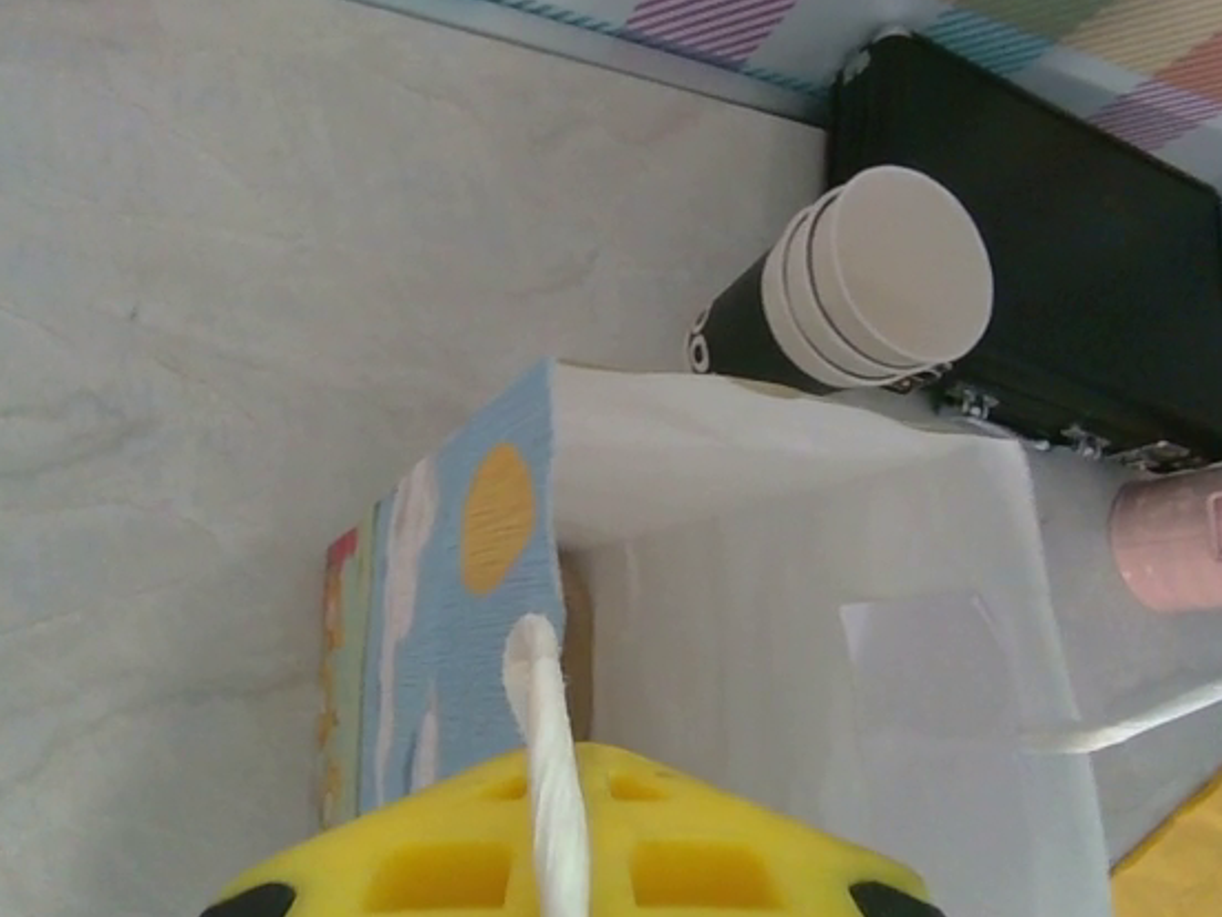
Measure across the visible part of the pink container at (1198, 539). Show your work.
Physical size: about 8.6 cm
Edges: (1196, 474), (1202, 607)
Size in pixels = sqrt((1202 - 1196)^2 + (607 - 474)^2) = 133 px
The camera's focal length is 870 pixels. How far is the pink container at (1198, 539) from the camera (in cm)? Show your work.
Distance = focal length * physical size / size in pixels = 870 * 8.6 / 133 = 56.3 cm
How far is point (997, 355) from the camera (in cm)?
48.6
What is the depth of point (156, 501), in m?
0.367
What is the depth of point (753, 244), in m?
0.520
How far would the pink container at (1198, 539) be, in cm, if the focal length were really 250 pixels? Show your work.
Distance = focal length * physical size / size in pixels = 250 * 8.6 / 133 = 16.2 cm
